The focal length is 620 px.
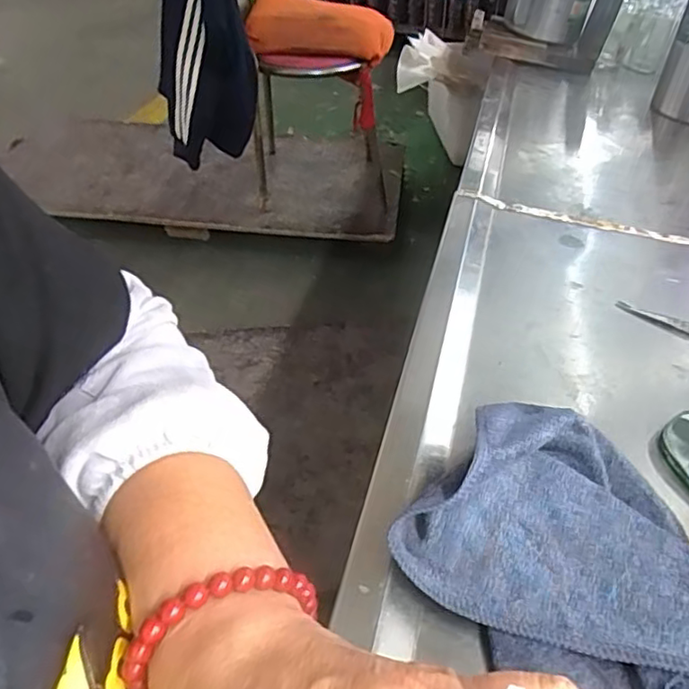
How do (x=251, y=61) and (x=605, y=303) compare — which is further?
(x=251, y=61)

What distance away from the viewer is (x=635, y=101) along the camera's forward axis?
90.4 cm

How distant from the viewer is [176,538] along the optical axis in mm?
233

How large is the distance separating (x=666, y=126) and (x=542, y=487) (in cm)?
75.2

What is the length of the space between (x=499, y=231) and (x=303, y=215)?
1.180m

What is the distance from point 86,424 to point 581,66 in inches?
38.06

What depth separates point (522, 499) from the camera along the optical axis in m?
0.340

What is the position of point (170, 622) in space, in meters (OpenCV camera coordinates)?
(-0.053, 0.086, 0.208)

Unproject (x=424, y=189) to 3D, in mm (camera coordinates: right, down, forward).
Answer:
(271, -521, 2025)

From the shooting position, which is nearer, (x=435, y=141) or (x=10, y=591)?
(x=10, y=591)

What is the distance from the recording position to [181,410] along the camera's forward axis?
280 mm

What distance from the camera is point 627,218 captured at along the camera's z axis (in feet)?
2.111

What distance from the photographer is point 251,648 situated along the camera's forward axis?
0.631 ft

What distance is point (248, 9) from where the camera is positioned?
5.279ft

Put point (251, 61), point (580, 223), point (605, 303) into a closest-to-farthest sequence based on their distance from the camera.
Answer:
point (605, 303)
point (580, 223)
point (251, 61)

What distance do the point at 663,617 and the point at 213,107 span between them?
1443 mm

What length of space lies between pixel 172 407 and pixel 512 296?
351 millimetres

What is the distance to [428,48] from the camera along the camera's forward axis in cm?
198.6

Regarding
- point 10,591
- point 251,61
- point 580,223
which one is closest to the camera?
point 10,591

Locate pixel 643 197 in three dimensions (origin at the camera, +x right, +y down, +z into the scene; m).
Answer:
(0.349, -0.172, 0.678)

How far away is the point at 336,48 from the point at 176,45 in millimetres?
368

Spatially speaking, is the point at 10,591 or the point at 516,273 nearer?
the point at 10,591

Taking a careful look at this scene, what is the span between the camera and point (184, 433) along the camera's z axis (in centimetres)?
27.8
